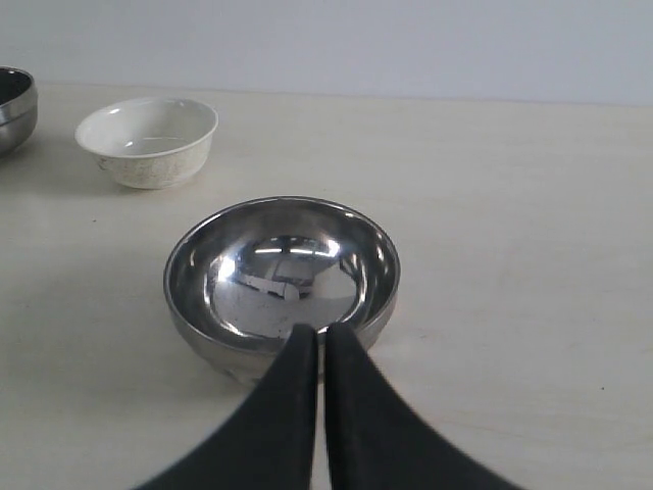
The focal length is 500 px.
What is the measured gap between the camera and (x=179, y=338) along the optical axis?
334mm

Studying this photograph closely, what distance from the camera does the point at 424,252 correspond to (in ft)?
1.34

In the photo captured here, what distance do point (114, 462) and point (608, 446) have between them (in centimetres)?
26.7

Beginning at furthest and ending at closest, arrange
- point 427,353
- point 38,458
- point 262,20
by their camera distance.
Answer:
point 262,20, point 427,353, point 38,458

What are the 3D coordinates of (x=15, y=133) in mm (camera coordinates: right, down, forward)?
(-301, -88, 494)

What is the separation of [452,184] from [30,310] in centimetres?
37.2

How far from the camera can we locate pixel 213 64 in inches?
25.69

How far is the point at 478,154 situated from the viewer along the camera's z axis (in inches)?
21.30

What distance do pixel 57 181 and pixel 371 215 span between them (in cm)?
30.2

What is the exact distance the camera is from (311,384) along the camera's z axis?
0.293ft

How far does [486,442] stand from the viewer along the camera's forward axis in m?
0.28

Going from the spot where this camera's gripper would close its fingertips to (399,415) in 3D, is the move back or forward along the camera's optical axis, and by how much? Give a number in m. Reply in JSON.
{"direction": "back", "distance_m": 0.043}

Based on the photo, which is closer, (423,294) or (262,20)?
(423,294)

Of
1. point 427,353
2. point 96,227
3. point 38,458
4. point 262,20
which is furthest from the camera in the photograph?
point 262,20

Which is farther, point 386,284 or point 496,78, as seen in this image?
point 496,78

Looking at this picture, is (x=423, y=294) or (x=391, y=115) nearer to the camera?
(x=423, y=294)

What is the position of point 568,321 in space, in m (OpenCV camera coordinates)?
(0.169, 0.067, 0.352)

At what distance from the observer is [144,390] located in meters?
0.30

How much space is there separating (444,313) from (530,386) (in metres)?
0.07

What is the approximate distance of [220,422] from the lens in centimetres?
28.6

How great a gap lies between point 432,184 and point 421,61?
206mm

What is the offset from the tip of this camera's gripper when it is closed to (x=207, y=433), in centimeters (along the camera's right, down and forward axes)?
(-6.5, 8.4, 16.1)

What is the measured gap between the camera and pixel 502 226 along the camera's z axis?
17.30 inches

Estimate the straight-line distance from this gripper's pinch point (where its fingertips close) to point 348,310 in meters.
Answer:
0.21

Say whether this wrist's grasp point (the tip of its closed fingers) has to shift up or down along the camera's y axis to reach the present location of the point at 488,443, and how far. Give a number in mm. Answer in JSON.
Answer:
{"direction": "down", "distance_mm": 89}

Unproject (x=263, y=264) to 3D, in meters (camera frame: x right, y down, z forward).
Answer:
(-0.043, 0.028, 0.348)

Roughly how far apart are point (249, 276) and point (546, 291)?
218mm
